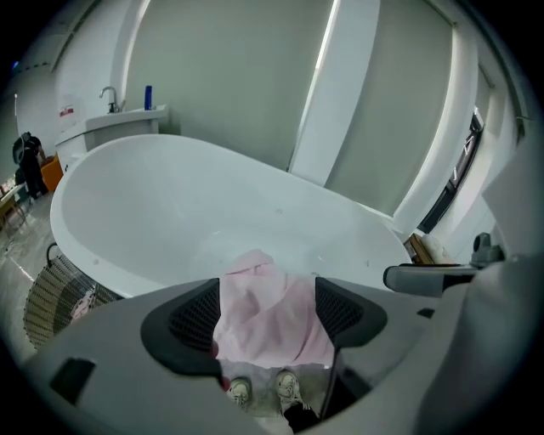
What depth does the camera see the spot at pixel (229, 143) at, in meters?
In this image, the depth of the spot at pixel (229, 143) is roughly 0.75 m.

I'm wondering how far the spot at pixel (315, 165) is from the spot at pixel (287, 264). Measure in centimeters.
From the spot at pixel (287, 264) to the spot at pixel (315, 165) it is 57 cm.

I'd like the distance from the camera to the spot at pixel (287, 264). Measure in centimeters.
From the viewpoint of this photo, the spot at pixel (287, 264) is 71 cm away.

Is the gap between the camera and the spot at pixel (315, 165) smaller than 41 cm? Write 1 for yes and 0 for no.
0

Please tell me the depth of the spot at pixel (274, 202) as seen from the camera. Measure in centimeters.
The z-distance from the camera to the spot at pixel (274, 202) is 71 cm.

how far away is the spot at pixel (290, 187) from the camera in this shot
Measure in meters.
Relative to the camera, the spot at pixel (290, 187) sits at a depth of 0.68 m.

